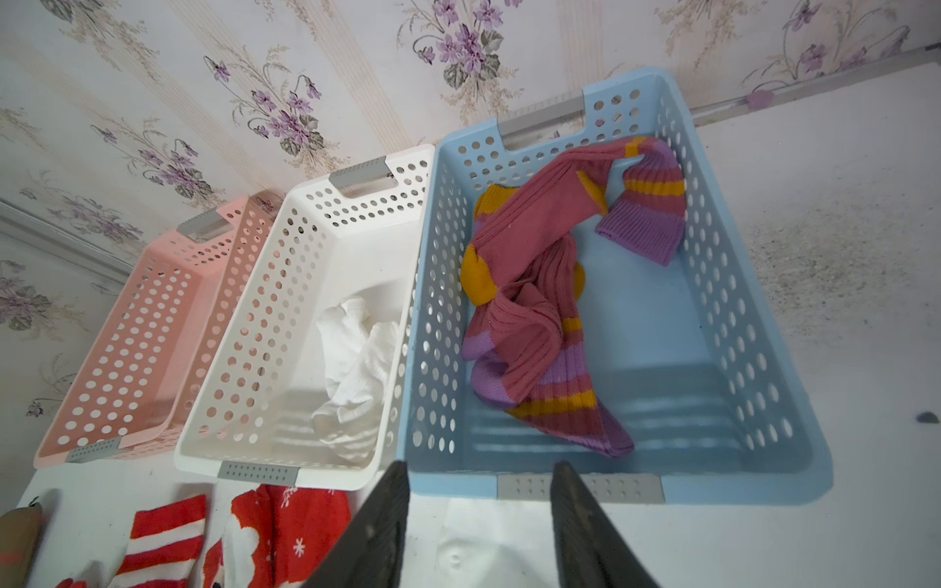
Which way must you shift to be aligned with the blue basket near (694, 376): left or right? Answer: Right
L/R offset to the white basket near (341, 248) from the tips? In cm, please. No need to be exact. Answer: 19 centimeters to the left
How far does the hand need to go straight ahead to be even with the white basket near (341, 248)? In cm, please. No need to be exact. Answer: 37 centimeters
How far away from the viewer does the blue basket near (694, 376) sit? In cm, please. No need to be exact. Answer: 24 centimeters
